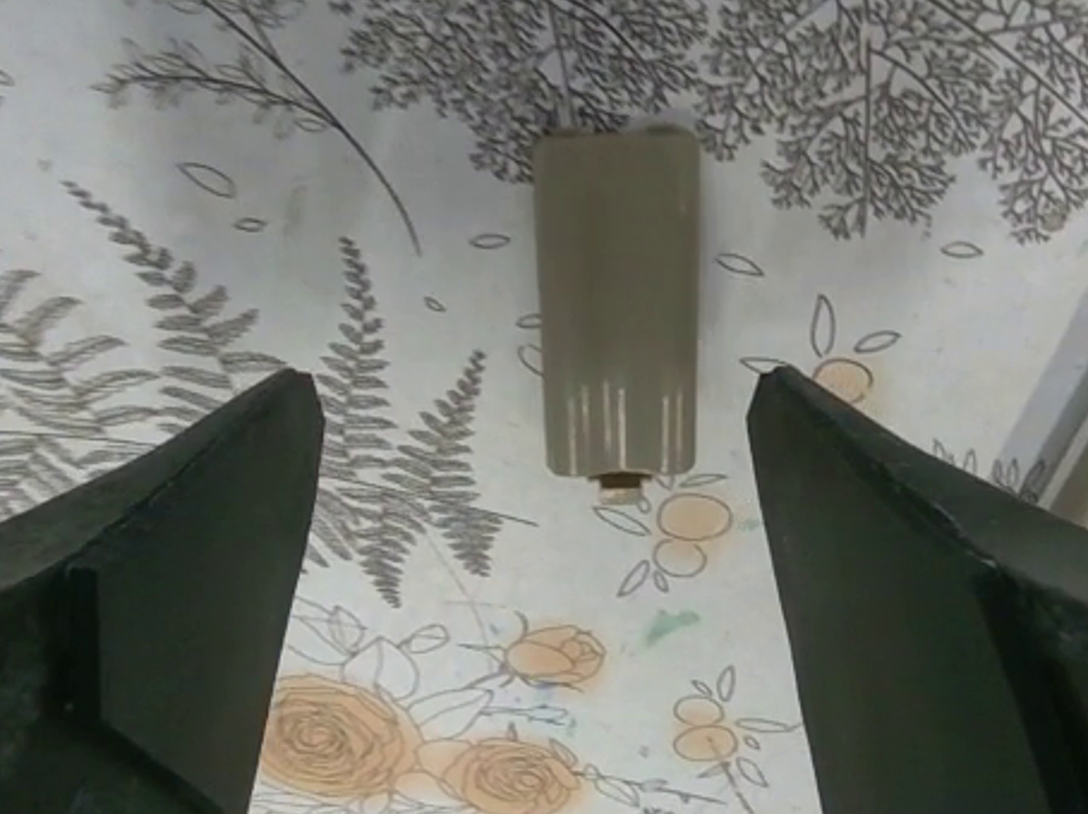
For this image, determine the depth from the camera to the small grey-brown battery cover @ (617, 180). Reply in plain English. The small grey-brown battery cover @ (617, 180) has a depth from the camera of 15.0 cm.
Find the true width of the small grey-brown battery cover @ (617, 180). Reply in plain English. A grasp on the small grey-brown battery cover @ (617, 180) requires a jaw opening of about 2.3 cm.
